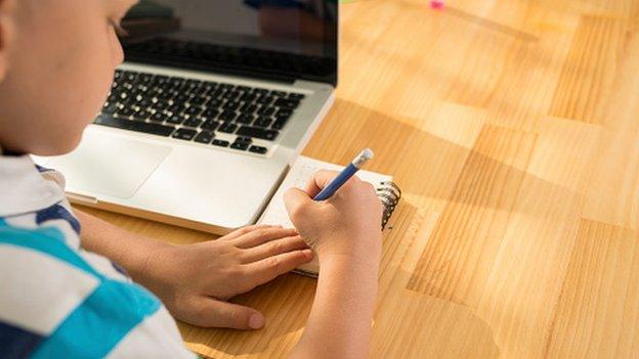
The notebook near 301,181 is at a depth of 104.1 centimeters.
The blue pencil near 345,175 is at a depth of 94.9 centimeters.
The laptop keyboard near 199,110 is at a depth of 113.1 centimeters.
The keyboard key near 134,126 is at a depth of 112.4 centimeters.
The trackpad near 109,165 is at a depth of 108.0 centimeters.
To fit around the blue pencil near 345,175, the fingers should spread 0.8 centimeters.
